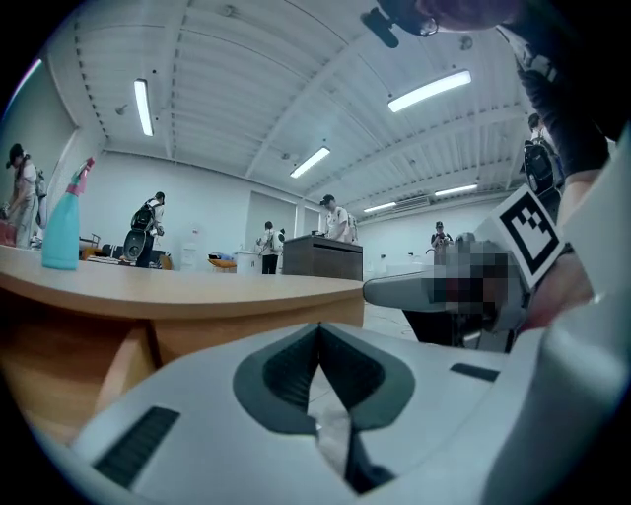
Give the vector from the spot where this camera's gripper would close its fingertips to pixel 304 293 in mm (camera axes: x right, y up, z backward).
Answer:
(-24, -9, -104)

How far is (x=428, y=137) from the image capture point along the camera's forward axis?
1.821 meters

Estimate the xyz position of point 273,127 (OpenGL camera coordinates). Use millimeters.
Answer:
(-699, 2086, -2042)

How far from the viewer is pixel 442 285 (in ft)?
0.293

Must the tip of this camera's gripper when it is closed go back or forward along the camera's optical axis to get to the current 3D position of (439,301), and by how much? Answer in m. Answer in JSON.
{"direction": "back", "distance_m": 0.021}

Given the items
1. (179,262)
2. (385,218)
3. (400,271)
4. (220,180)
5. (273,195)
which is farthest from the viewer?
(385,218)

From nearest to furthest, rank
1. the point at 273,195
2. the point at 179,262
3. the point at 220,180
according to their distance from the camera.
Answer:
the point at 179,262 < the point at 220,180 < the point at 273,195

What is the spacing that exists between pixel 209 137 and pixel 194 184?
1119 mm

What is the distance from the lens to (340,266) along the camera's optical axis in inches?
52.92

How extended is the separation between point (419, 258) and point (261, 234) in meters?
4.830

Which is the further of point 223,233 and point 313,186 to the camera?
point 313,186

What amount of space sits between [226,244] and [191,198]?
129.6cm

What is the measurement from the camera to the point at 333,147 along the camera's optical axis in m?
2.601

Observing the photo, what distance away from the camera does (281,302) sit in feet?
0.559

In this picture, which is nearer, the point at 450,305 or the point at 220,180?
the point at 450,305

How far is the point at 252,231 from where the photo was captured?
3.563m

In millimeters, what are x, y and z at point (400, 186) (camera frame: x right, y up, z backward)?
(2464, 1852, -3750)

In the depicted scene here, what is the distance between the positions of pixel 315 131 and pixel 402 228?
4.112 m

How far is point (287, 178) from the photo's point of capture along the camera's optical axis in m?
3.728

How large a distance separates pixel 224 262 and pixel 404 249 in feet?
17.261

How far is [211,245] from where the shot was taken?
2887mm

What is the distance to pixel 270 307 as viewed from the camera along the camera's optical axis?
0.525ft

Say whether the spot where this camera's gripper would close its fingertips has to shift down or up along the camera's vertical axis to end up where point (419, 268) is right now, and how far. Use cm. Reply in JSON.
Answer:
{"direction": "down", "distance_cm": 19.6}

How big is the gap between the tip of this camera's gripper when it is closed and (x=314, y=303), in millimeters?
100

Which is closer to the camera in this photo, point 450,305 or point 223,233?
point 450,305

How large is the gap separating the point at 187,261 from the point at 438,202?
665.4 cm

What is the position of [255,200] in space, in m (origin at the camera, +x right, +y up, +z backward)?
(-1.561, 1.333, -3.668)
